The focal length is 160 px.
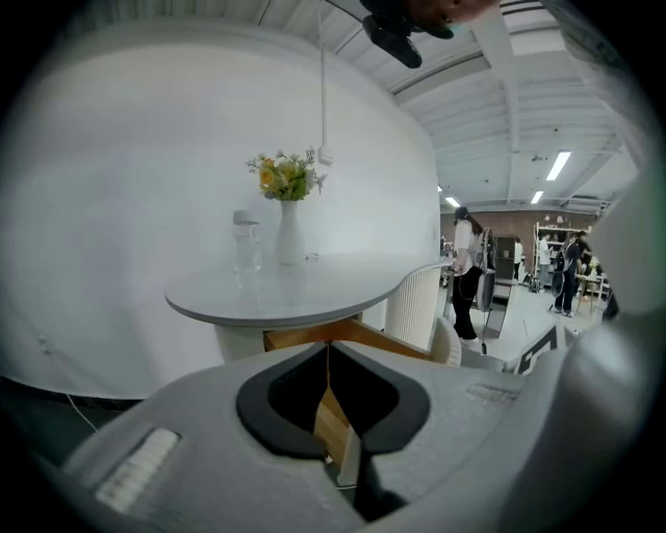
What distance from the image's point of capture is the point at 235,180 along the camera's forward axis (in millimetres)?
574

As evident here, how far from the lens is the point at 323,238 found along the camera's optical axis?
0.863m

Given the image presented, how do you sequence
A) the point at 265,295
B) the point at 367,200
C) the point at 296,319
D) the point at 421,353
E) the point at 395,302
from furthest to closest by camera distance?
the point at 367,200
the point at 395,302
the point at 421,353
the point at 265,295
the point at 296,319

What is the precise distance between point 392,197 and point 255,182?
1081 mm

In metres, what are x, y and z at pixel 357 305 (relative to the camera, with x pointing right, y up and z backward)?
(0.029, -0.045, -0.172)

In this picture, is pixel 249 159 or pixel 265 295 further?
pixel 249 159

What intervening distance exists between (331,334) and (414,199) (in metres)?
1.647

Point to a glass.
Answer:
(245, 240)

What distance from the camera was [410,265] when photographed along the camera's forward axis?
0.454m

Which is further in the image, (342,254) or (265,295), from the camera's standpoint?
(342,254)

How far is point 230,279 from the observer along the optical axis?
0.962ft

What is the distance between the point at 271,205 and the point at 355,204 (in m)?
0.546

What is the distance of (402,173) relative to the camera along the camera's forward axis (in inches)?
51.79

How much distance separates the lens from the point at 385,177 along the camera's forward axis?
1.163m

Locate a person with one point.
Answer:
(469, 272)

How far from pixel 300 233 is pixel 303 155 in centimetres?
55.0

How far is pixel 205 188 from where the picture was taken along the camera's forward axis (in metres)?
0.507

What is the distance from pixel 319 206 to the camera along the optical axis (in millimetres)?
830

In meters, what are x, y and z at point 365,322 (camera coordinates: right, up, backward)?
(0.270, -0.450, -1.183)
